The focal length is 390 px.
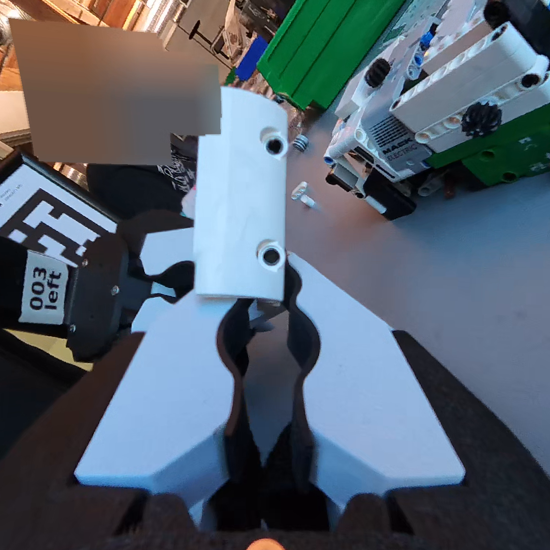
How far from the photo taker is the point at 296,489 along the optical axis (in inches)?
7.00

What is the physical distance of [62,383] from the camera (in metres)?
0.309

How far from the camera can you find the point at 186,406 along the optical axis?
74 millimetres

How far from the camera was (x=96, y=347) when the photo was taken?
20.7 cm

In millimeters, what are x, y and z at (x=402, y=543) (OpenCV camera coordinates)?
(17, 36, 50)

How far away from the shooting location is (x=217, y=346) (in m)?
0.090

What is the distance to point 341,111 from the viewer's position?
22.3cm

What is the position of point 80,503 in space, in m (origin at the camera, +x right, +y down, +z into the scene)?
(-0.030, 0.036, 0.058)

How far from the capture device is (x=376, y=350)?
0.089 m

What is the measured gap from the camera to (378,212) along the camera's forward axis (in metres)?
0.275

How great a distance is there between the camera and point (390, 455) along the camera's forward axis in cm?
6.5
